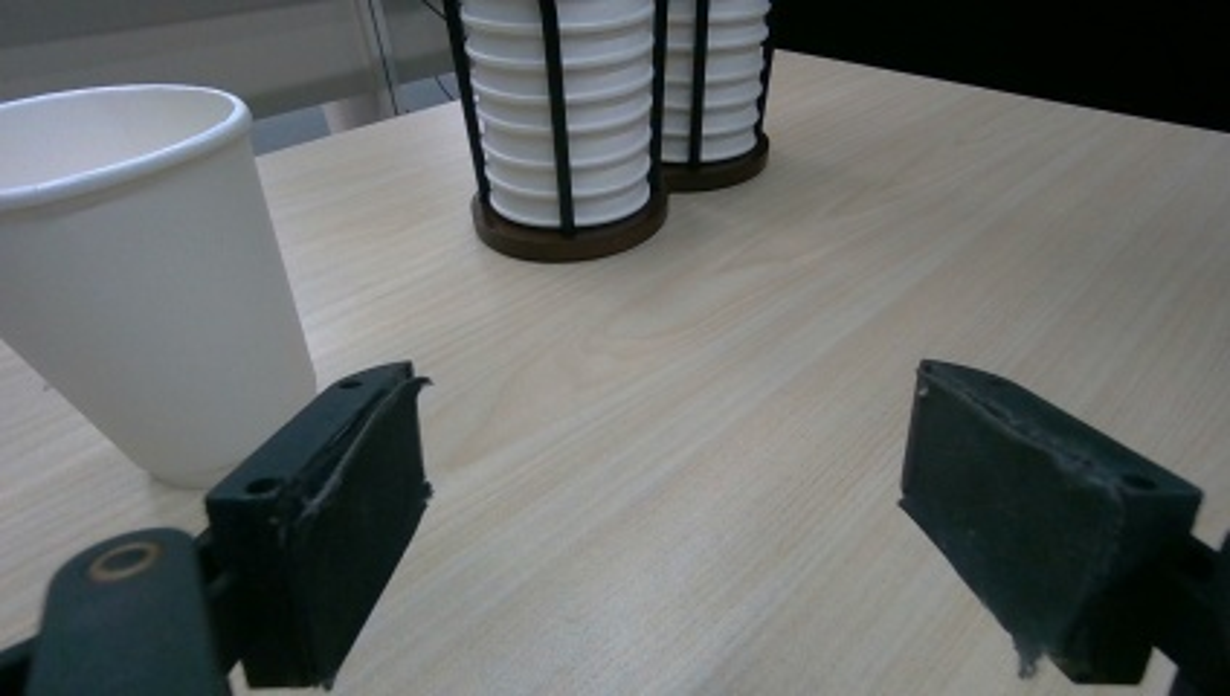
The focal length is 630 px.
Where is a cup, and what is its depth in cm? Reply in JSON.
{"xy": [152, 320], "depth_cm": 16.1}
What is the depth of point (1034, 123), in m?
0.435
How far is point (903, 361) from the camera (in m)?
0.242
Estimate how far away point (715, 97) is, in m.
0.341
